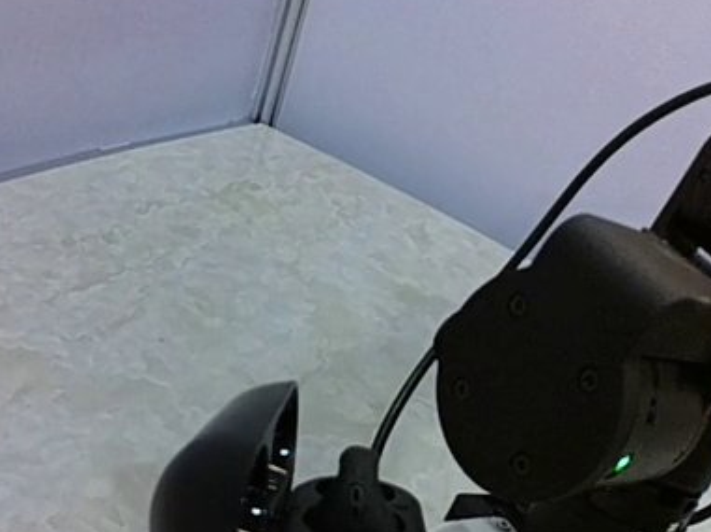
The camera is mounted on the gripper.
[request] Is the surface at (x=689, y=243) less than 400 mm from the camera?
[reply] yes
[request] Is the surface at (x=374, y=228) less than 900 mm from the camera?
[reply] yes
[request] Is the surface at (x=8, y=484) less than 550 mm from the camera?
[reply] yes
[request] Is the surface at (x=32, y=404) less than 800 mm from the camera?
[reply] yes
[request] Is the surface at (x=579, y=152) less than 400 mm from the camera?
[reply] no
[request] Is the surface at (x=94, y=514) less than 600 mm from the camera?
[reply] yes
